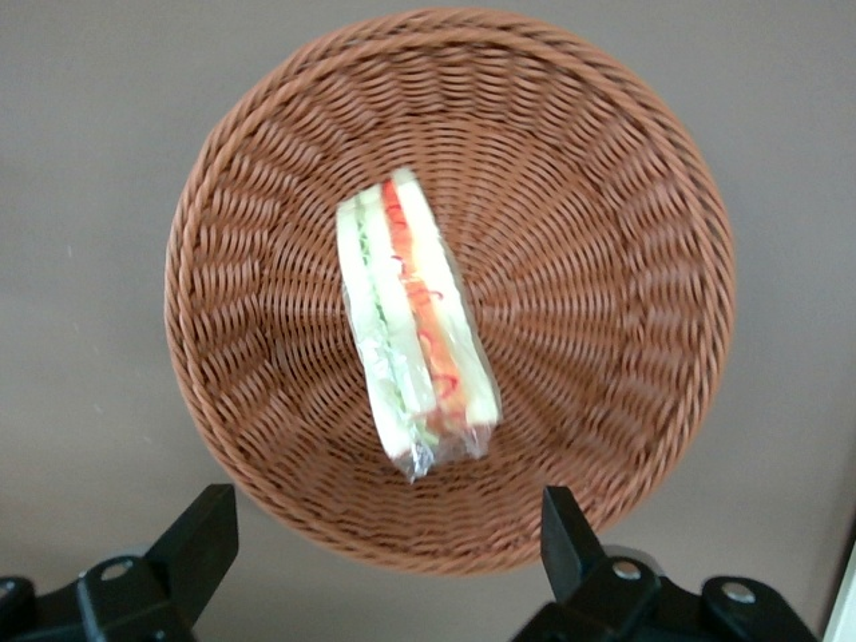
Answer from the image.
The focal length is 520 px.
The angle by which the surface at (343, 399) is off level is 1°.
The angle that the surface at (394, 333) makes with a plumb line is 67°.
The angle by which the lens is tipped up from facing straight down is 8°.
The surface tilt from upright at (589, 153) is 32°.
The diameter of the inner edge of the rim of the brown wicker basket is 27 cm.
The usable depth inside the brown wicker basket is 4 cm.
